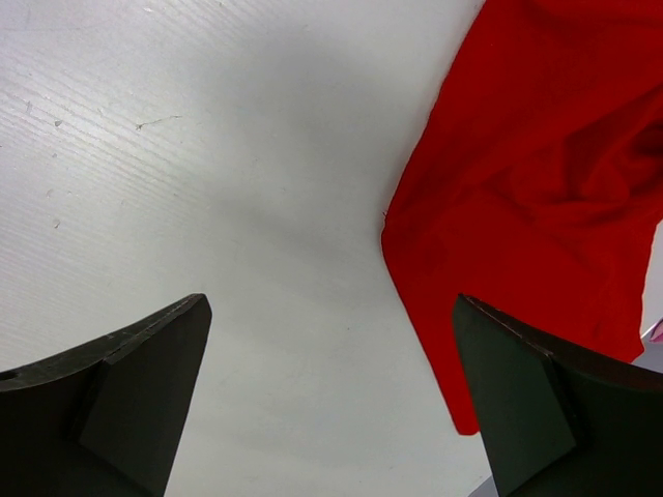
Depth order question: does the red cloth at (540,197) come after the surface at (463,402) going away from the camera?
no

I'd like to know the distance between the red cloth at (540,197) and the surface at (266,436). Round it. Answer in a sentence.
My estimate is 10 inches.

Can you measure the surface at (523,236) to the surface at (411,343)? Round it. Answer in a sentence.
It comes to 4 inches.

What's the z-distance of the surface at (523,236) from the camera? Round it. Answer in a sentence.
I'd say 10 inches.

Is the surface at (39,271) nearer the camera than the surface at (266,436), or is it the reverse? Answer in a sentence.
The surface at (39,271) is closest.

